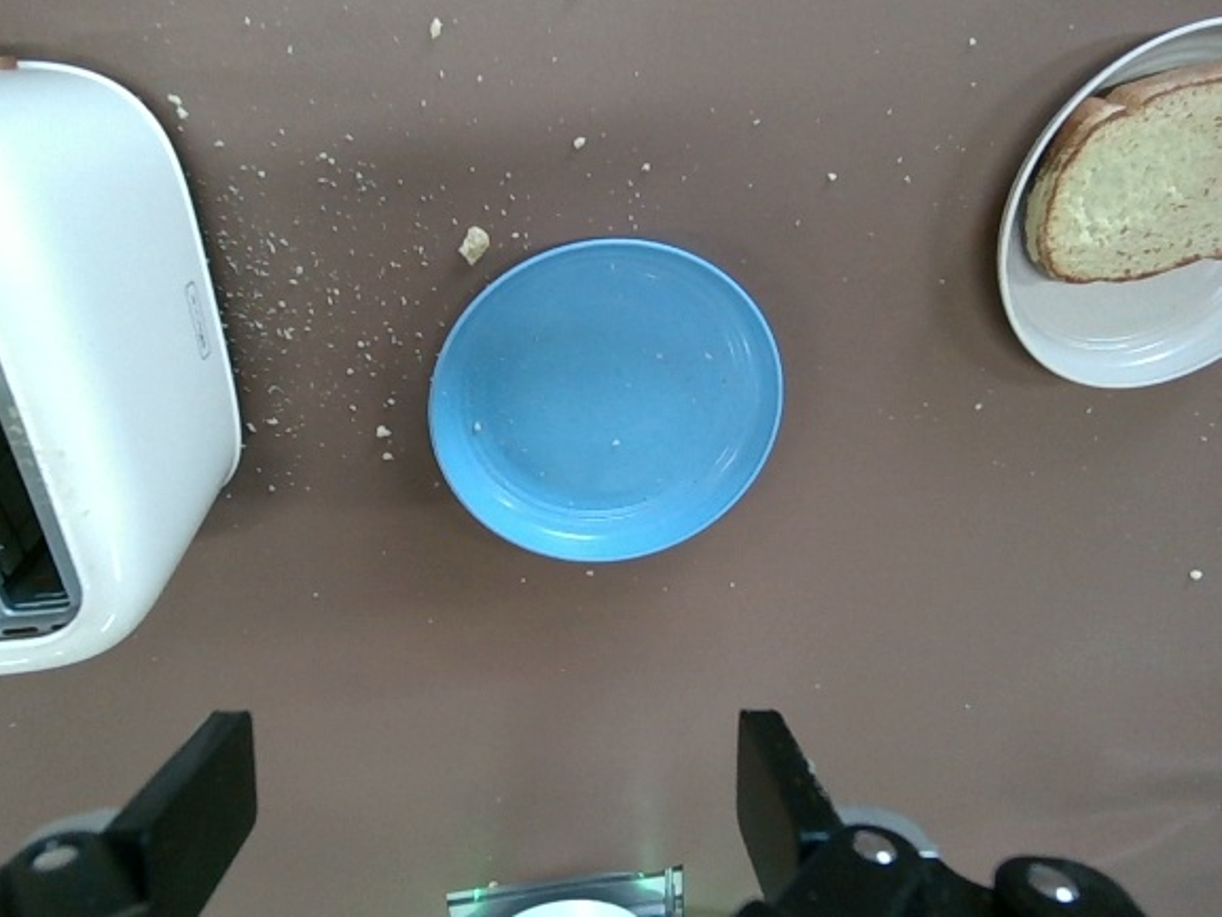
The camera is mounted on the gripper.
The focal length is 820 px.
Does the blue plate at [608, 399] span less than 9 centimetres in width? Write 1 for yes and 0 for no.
0
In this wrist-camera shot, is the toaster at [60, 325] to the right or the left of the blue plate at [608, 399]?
left
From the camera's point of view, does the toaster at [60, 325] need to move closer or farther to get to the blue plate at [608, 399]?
farther
